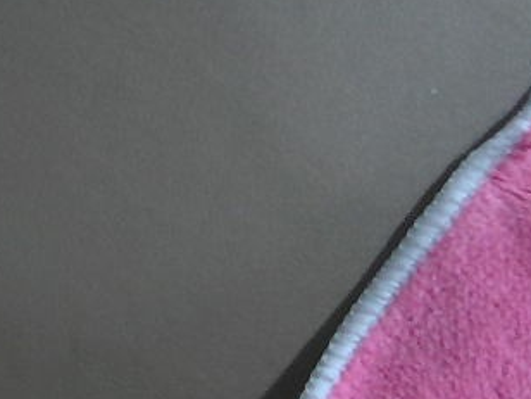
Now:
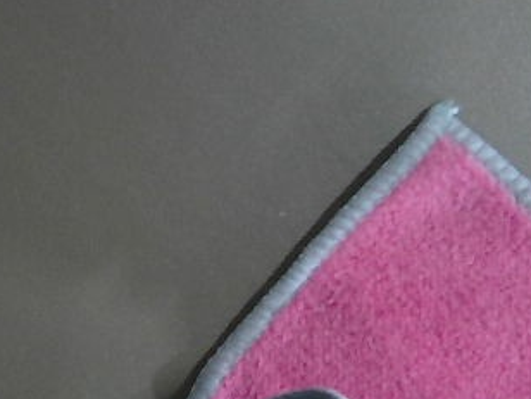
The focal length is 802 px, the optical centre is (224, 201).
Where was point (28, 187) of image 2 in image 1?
[125, 98]
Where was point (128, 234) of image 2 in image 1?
[248, 138]
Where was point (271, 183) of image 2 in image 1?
[409, 55]
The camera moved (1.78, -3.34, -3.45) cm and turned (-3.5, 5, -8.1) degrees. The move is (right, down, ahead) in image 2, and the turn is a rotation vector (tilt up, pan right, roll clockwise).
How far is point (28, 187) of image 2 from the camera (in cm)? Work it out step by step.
Match in image 1: (125, 98)
Lens distortion: small
Without the rotation = (125, 98) rotated by (3.5, -5, 8.1) degrees = (71, 28)
Shift in y = 28 − 187 = -159 px
Pixels from centre = 28 − 201 = -173 px
Depth = (focal length × move down − pixels from centre × move ahead) ÷ shift = (802 × (-3.34) − (-173) × (-3.45)) ÷ (-159) = (-2678.68 − 596.85) ÷ (-159) = -3275.53 ÷ (-159) = 20.6 cm
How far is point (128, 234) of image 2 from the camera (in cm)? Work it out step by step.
Match in image 1: (248, 138)
Lens distortion: small
Without the rotation = (248, 138) rotated by (3.5, -5, 8.1) degrees = (190, 88)
Shift in y = 88 − 234 = -146 px
Pixels from centre = 88 − 201 = -113 px
Depth = (focal length × move down − pixels from centre × move ahead) ÷ shift = (802 × (-3.34) − (-113) × (-3.45)) ÷ (-146) = (-2678.68 − 389.85) ÷ (-146) = -3068.53 ÷ (-146) = 21.0 cm
